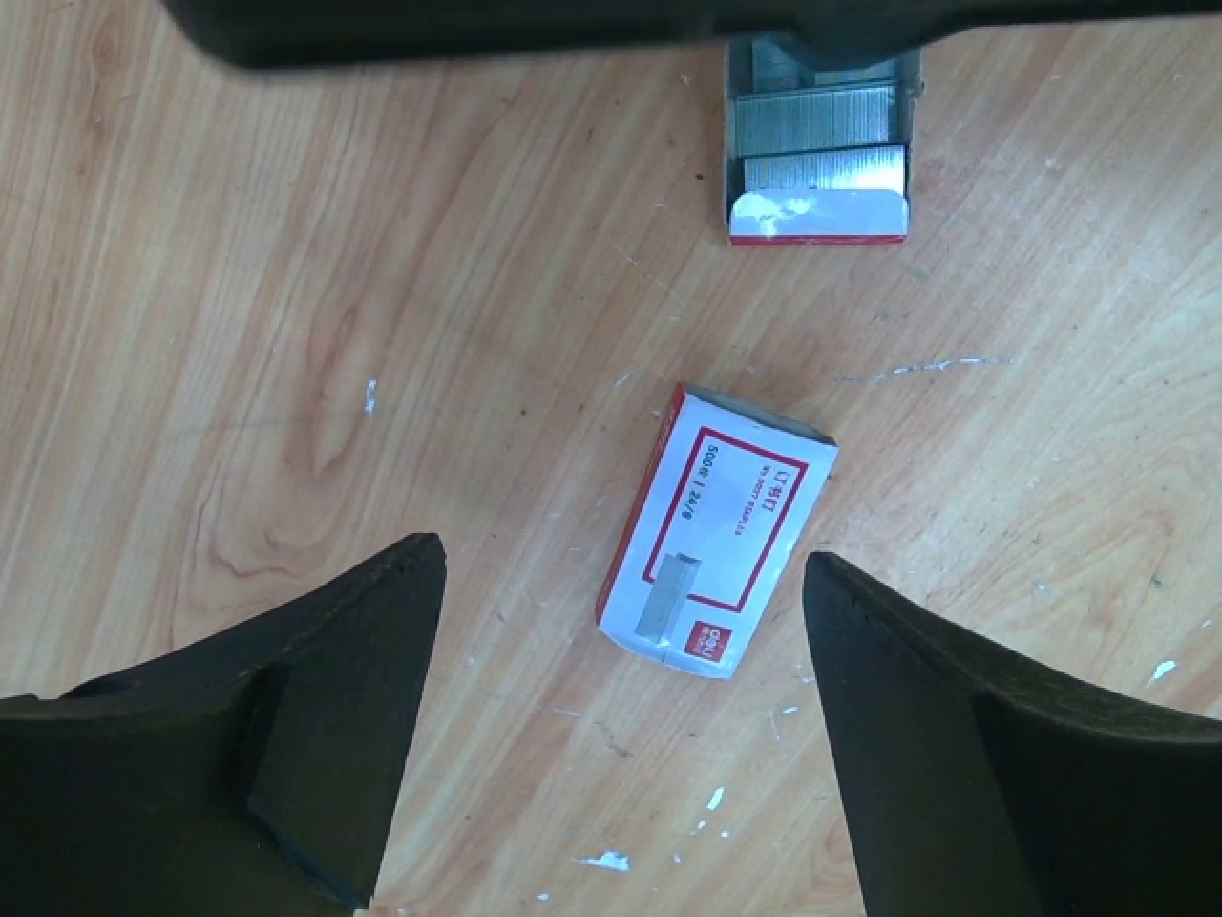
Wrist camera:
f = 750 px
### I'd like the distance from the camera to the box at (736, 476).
17.5 centimeters.

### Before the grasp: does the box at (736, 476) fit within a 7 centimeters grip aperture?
Yes.

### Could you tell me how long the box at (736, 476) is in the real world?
6.9 centimeters.

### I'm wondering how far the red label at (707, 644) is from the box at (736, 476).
4.7 centimeters.

